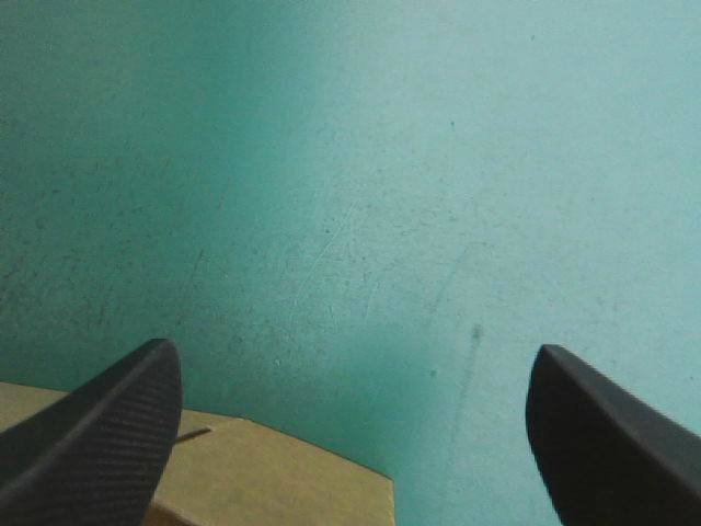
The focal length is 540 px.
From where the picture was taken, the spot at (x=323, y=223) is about 374 millimeters away.
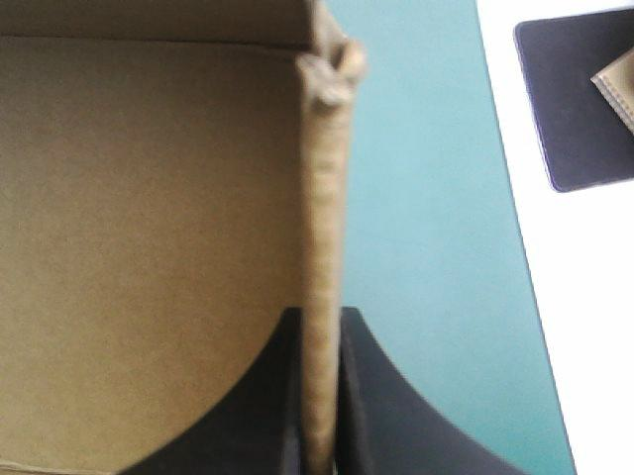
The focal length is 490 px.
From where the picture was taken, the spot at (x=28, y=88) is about 162 millimeters away.
